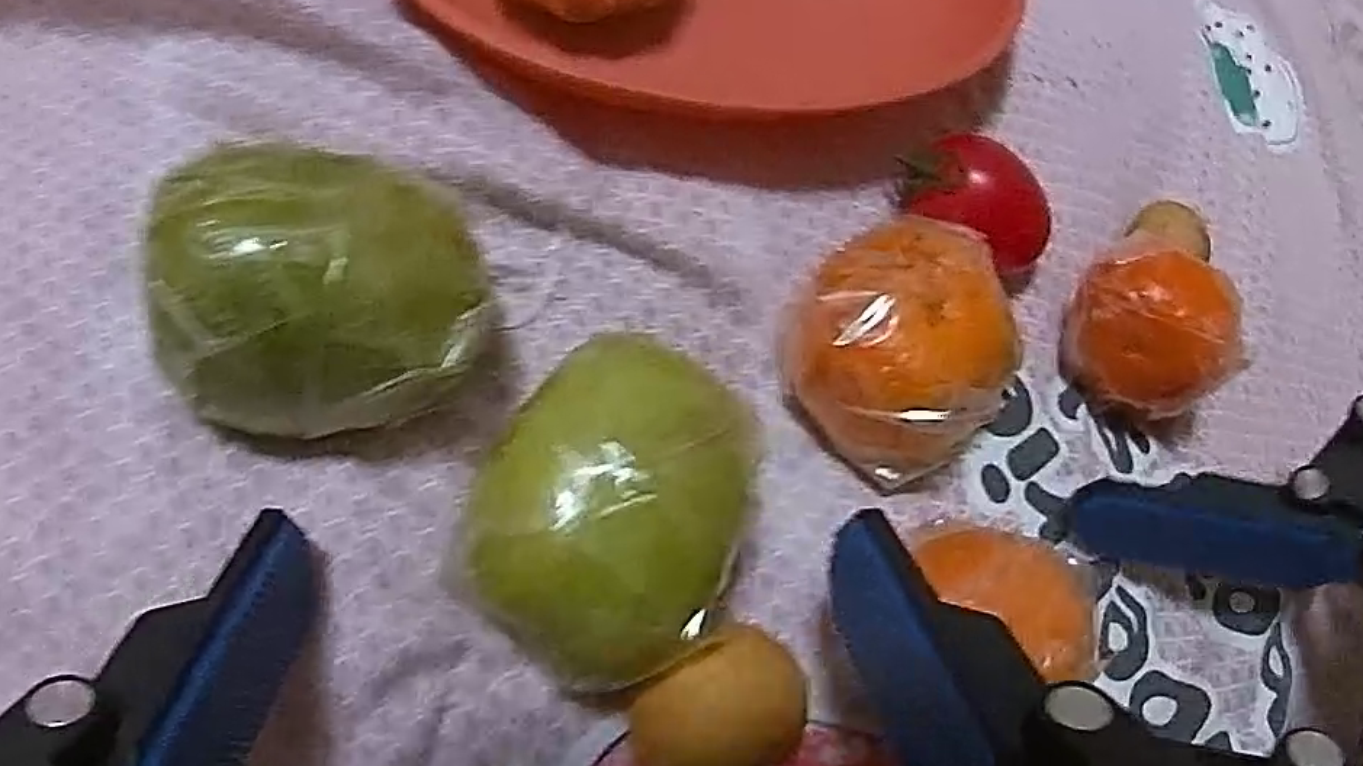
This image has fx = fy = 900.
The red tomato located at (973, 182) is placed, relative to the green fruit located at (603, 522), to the right in this shot.
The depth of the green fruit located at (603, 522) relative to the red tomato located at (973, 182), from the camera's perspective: closer.
